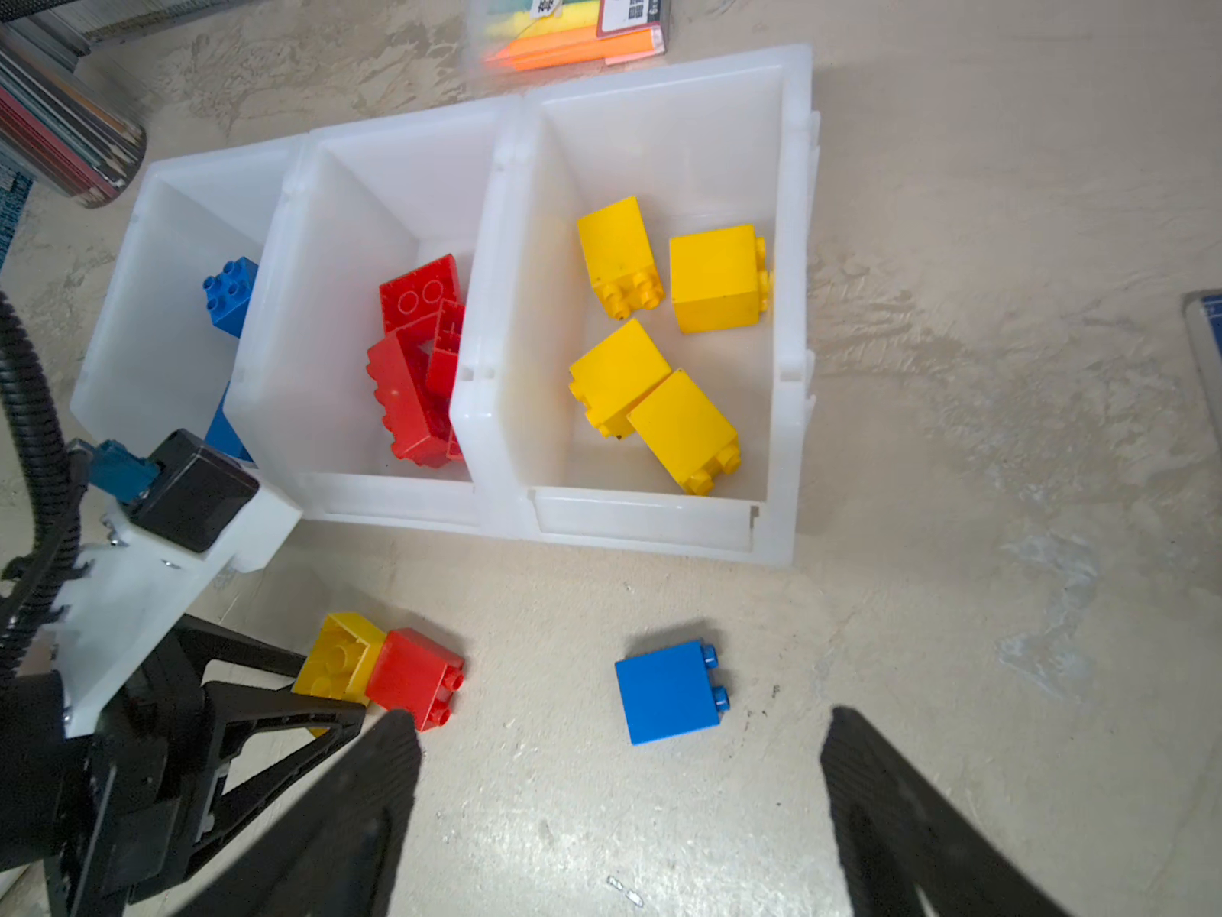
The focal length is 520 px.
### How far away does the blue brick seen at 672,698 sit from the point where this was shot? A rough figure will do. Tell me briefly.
Estimated at 22 centimetres.

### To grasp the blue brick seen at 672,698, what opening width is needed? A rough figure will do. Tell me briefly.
Something like 4 centimetres.

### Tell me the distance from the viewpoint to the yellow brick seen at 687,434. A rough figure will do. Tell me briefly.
22 centimetres.

